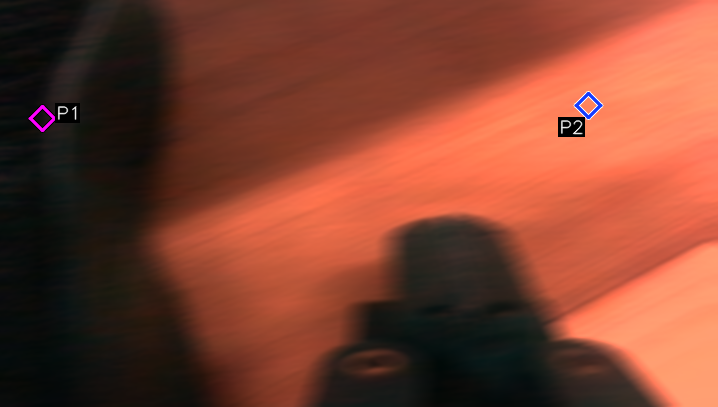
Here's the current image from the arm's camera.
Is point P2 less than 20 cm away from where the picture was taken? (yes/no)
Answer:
Yes
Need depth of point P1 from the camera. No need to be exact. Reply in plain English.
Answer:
Point P1 sits 11 cm from the camera.
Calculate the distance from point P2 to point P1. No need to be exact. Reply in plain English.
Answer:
As the crow flies, point P2 to point P1 is 12 cm.
